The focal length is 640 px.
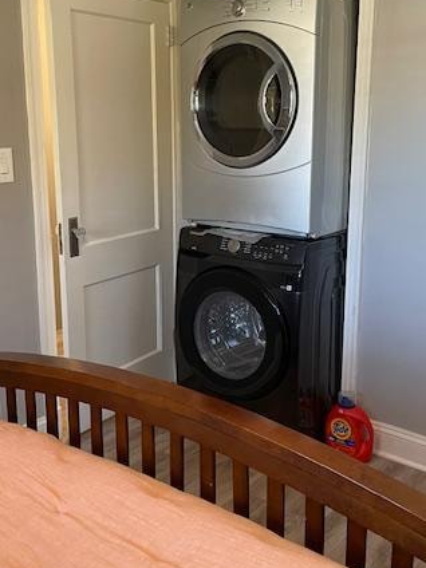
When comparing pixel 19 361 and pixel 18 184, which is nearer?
pixel 19 361

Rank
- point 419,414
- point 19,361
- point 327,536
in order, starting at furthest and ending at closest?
point 419,414, point 327,536, point 19,361

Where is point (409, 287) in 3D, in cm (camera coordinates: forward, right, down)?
(256, 79, 1)

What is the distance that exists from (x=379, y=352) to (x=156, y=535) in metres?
1.75

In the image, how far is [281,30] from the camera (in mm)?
2350

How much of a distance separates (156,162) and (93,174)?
400 mm

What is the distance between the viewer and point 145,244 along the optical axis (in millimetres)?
3067

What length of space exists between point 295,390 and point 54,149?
1391 millimetres

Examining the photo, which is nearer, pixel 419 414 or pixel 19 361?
pixel 19 361

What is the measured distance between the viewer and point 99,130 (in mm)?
2746

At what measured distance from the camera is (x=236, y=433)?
50.8 inches

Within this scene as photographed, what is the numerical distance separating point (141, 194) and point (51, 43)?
0.81 m

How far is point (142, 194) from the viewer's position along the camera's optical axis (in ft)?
9.89

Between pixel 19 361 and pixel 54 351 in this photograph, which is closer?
pixel 19 361

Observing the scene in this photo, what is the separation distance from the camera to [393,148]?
97.4 inches

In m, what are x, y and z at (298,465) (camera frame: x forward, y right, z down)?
(1.20, 0.16, 0.33)

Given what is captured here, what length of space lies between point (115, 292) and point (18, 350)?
0.55m

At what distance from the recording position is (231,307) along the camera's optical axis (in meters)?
2.77

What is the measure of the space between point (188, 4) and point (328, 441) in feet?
6.30

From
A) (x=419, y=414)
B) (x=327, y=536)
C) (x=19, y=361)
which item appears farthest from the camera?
(x=419, y=414)

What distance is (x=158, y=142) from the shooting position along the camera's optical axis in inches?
120

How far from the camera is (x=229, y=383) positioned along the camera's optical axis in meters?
2.77

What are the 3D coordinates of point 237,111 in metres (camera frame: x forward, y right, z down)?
(2.59, 0.10, -0.71)
